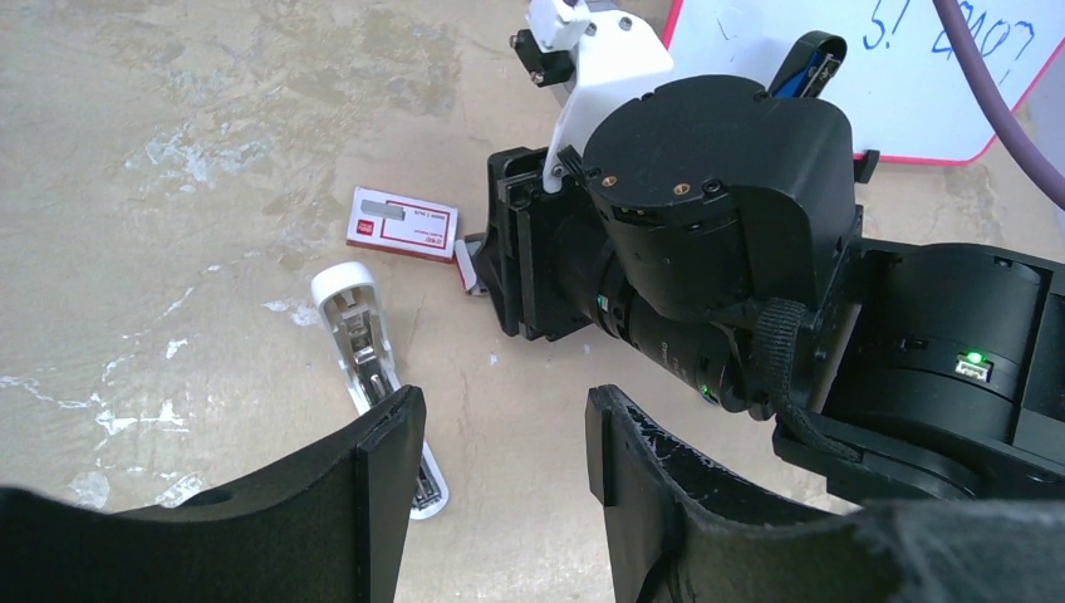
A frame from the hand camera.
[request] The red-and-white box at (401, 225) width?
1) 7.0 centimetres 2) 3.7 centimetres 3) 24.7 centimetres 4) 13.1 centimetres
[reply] 2)
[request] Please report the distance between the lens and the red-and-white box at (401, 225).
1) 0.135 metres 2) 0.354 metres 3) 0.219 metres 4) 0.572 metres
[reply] 2)
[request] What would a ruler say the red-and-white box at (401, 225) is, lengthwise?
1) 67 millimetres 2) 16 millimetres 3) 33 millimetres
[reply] 1)
